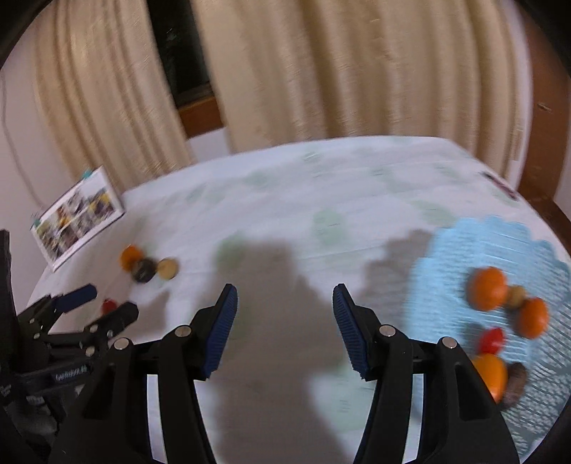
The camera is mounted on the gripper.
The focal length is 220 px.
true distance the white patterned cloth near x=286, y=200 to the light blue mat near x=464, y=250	25 centimeters
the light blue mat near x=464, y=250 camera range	15 centimeters
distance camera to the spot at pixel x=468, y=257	15 centimeters
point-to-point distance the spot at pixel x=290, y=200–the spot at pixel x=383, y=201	13 centimeters
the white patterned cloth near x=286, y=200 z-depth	32 centimeters
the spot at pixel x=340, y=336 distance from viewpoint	16 centimeters
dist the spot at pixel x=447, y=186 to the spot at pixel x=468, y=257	19 centimeters
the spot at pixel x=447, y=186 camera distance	28 centimeters
